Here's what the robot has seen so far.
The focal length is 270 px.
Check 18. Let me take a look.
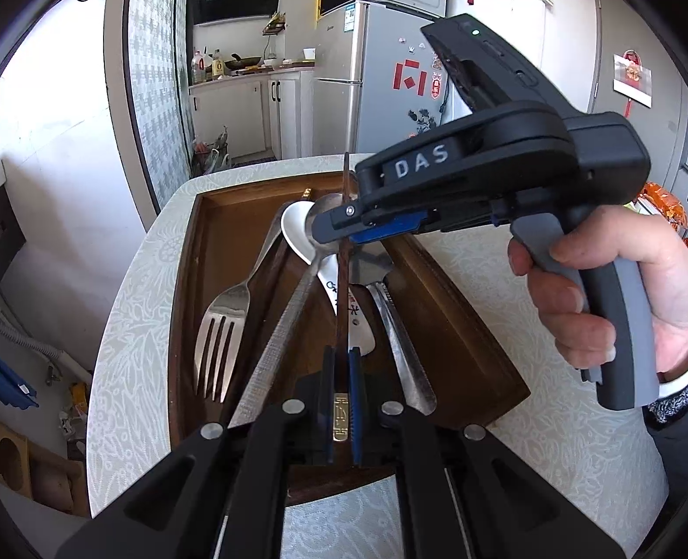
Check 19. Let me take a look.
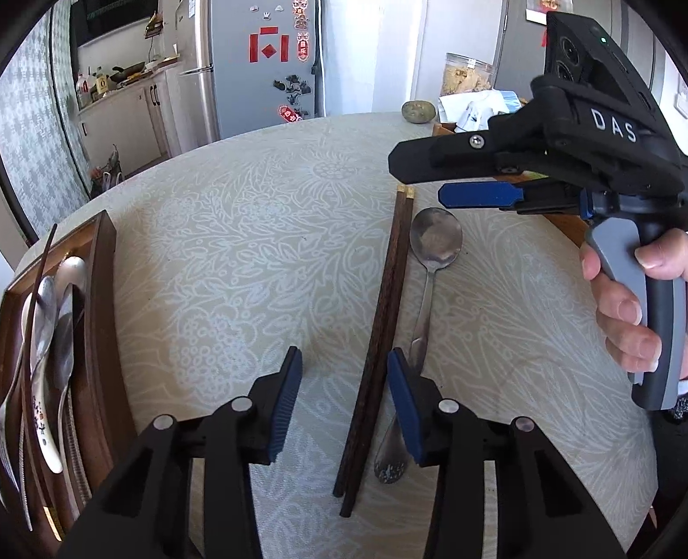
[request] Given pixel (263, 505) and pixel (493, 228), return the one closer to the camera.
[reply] Pixel (263, 505).
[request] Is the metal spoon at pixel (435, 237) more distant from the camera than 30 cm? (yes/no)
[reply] No.
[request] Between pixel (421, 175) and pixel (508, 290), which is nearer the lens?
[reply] Pixel (421, 175).
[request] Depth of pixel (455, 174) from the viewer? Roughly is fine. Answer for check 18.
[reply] About 7 cm.
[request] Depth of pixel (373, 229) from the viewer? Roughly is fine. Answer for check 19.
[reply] About 20 cm.
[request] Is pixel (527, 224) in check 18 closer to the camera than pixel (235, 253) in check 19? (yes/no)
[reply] Yes.
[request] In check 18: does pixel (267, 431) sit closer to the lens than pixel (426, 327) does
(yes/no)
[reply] Yes.
